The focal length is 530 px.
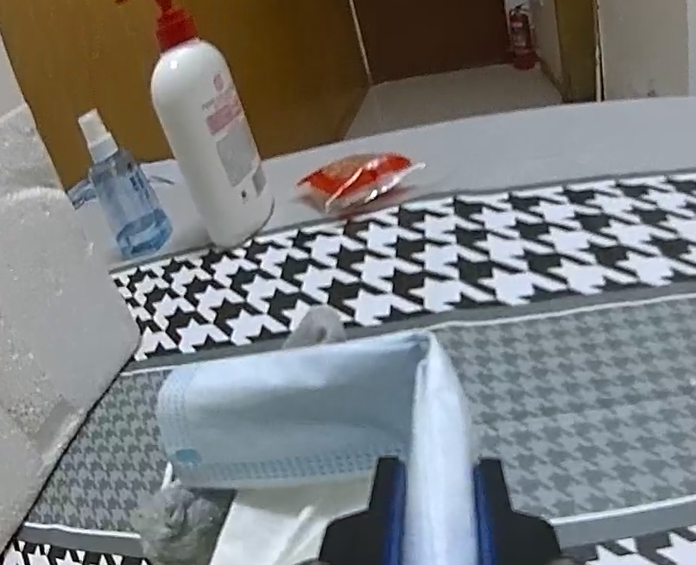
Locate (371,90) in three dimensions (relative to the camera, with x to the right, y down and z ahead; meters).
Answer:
(0.134, -1.394, 3.659)

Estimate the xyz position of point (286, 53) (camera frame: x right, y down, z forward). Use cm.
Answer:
(-29.3, -98.3, 212.7)

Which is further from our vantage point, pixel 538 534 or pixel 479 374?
pixel 479 374

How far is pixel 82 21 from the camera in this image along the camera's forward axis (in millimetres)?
1262

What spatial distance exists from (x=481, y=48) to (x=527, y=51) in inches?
14.61

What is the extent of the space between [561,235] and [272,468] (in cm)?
20.7

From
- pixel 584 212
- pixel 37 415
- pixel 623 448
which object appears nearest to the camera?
pixel 623 448

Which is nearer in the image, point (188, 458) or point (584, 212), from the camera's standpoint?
point (188, 458)

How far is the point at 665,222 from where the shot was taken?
25.9 centimetres

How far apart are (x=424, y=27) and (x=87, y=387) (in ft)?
12.309

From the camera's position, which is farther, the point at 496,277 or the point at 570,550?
the point at 496,277

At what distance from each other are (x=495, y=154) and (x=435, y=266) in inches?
5.78

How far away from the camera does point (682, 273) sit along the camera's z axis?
0.221m

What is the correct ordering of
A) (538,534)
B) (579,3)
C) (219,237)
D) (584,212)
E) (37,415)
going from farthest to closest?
(579,3) > (219,237) > (584,212) > (37,415) > (538,534)

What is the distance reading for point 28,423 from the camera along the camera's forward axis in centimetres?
22.8

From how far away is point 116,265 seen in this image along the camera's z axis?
0.427 meters

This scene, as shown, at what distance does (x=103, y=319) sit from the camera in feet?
0.918

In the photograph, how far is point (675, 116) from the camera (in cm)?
37.2

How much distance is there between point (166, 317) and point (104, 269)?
5.9cm

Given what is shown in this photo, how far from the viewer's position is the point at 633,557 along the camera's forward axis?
0.127 metres

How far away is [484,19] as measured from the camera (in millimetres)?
3329

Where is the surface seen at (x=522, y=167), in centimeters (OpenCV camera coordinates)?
(12.0, -8.3, 35.4)

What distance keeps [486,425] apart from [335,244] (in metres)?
0.175
